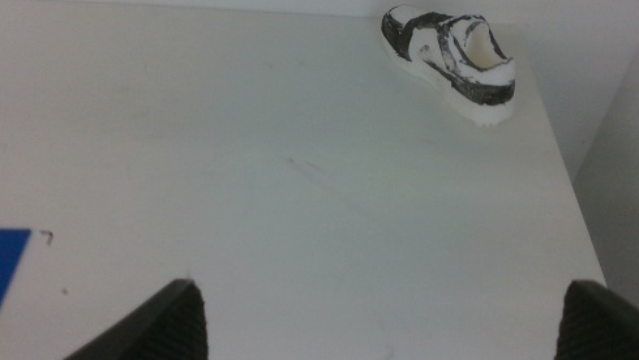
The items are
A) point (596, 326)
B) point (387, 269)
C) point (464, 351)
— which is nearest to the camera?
point (596, 326)

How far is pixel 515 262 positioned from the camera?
0.43 m

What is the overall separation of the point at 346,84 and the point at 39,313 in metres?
0.32

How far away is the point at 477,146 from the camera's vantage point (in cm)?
51.4

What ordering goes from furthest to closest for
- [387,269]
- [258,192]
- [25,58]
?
[25,58] → [258,192] → [387,269]

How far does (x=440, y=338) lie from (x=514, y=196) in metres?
0.15

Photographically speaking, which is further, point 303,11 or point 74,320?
point 303,11

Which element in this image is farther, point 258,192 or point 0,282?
point 258,192

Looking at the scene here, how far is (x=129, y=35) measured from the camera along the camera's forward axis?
1.974 ft

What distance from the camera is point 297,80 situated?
1.857ft

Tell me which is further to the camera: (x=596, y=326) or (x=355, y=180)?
(x=355, y=180)

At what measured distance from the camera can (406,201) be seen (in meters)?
0.47

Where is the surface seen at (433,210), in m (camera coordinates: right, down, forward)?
(0.091, 0.024, 0.465)

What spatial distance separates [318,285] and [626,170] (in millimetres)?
434

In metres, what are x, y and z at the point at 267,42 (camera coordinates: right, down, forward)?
(-0.053, -0.141, 0.605)

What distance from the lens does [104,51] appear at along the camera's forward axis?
583 millimetres

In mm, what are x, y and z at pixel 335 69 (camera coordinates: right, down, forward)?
(16, -109, 580)

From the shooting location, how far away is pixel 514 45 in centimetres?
61.7

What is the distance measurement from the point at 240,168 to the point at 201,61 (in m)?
0.15

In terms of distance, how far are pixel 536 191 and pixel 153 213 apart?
12.06 inches

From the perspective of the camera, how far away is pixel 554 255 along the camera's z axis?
43.8 cm

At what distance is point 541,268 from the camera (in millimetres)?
430

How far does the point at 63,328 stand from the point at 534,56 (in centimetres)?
55.1
